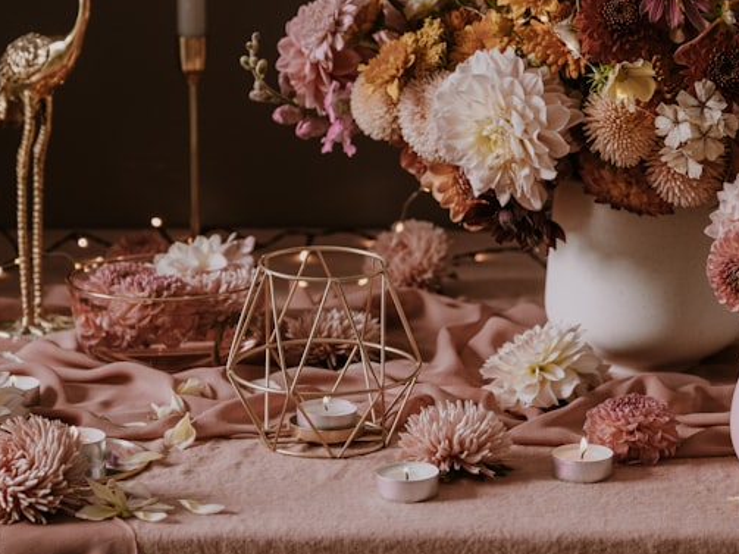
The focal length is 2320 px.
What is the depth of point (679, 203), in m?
1.559
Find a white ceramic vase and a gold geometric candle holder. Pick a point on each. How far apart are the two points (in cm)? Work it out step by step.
White ceramic vase: at (635, 284), depth ≈ 161.7 cm
Gold geometric candle holder: at (323, 353), depth ≈ 167.8 cm
Gap across the image ≈ 23.0 cm
Depth gap = 167.8 - 161.7 = 6.1 cm
Distance = √(gap across the image² + depth gap²) = √(23.0² + 6.1²) = 23.8 cm
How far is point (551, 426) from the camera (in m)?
1.520
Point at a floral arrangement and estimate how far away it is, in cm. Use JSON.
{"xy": [623, 2], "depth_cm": 150.3}
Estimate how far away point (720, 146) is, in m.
1.538
